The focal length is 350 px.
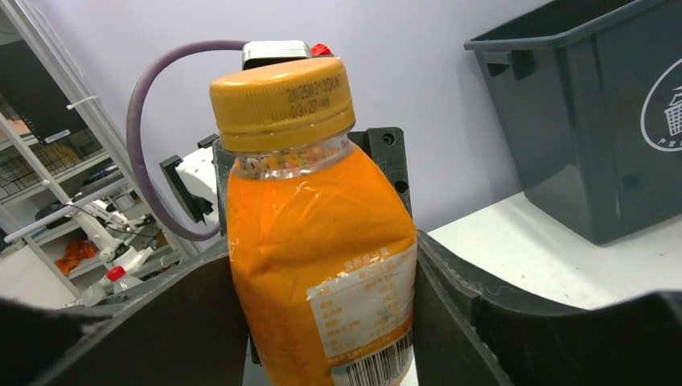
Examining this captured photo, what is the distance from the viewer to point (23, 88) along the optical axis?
0.764 m

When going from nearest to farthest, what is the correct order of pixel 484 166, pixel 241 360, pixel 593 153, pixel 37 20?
pixel 241 360
pixel 593 153
pixel 37 20
pixel 484 166

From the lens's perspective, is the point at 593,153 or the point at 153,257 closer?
the point at 593,153

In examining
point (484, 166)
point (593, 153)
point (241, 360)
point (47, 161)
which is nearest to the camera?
point (241, 360)

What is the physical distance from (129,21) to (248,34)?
0.205 meters

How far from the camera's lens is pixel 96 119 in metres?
0.639

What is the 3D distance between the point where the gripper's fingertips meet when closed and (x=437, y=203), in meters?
0.685

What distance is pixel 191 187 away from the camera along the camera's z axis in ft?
1.609

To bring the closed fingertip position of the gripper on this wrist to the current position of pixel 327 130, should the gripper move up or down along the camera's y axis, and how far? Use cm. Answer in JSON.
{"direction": "up", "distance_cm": 3.5}

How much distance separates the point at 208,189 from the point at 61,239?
9.419 feet

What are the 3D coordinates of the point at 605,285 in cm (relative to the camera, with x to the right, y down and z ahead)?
(37.6, 13.0, 48.5)

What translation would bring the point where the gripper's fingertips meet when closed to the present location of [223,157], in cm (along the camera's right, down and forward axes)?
(-6.0, -3.8, 4.2)

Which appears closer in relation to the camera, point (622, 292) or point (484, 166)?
point (622, 292)

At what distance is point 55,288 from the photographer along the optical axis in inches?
95.98

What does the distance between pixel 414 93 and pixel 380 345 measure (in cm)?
64.7

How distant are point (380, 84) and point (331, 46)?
118 millimetres

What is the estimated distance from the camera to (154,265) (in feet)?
4.206

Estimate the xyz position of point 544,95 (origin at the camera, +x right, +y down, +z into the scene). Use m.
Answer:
(0.284, -0.134, 0.478)

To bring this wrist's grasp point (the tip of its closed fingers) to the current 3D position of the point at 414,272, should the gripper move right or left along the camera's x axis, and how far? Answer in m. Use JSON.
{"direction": "right", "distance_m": 0.028}

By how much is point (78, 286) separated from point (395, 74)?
2.984m

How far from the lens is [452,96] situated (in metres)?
0.703

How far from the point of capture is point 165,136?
2.236ft

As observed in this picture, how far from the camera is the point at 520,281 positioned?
1.814 ft

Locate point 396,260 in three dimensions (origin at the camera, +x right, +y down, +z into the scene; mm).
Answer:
(17, 20, 105)

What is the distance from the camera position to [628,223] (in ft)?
1.700

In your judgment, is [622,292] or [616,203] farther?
[616,203]

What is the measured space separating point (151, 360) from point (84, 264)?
314.6 cm
